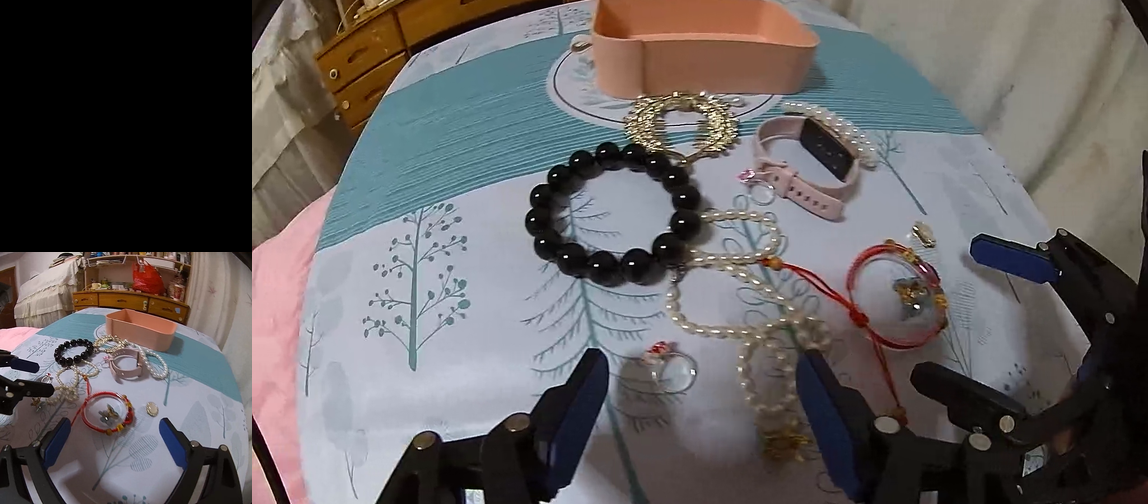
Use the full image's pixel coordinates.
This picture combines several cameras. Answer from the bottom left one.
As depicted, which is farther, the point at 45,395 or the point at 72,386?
the point at 72,386

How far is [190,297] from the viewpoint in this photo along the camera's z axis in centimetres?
74.6

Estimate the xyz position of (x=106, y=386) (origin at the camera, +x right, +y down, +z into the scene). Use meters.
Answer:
(-0.029, 0.013, 0.172)

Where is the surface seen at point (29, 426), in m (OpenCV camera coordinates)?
(-0.130, 0.064, 0.111)

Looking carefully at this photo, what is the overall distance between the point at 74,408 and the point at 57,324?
1.224 feet

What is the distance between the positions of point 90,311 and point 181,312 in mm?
764

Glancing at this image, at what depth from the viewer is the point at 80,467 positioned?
0.299 feet

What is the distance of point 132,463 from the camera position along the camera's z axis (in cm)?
10.2

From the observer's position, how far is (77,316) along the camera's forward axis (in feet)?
1.411

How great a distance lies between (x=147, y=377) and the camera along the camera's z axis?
0.635 ft

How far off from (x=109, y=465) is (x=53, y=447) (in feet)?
0.215

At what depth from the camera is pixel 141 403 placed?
15.7 cm

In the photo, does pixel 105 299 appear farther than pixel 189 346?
Yes

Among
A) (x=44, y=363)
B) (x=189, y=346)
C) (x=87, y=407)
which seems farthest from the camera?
(x=189, y=346)

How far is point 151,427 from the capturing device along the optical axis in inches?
5.24

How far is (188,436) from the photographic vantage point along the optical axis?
0.126 meters

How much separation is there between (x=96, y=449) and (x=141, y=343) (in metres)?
0.229
